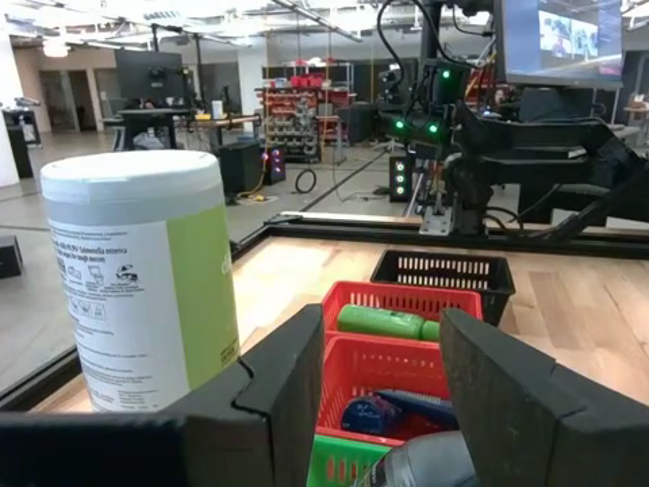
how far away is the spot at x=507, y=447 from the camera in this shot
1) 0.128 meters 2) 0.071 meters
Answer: 2)
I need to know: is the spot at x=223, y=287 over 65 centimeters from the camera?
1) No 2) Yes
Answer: 1)
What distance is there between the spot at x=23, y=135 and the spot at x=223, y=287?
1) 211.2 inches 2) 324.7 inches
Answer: 1)
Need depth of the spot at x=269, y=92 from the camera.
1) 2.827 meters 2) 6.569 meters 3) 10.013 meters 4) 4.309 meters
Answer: 4)
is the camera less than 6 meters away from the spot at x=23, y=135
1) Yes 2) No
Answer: 1)
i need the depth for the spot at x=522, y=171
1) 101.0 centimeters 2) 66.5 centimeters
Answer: 2)
